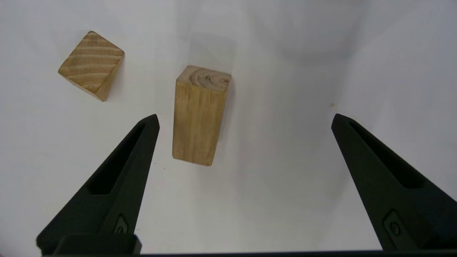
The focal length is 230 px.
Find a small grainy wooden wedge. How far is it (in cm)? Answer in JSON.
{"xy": [91, 65], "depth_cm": 14.7}
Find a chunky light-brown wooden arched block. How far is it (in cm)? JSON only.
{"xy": [198, 114], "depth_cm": 13.9}
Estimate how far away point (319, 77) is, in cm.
15.0
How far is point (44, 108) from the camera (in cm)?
18.9
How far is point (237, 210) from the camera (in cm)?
23.8
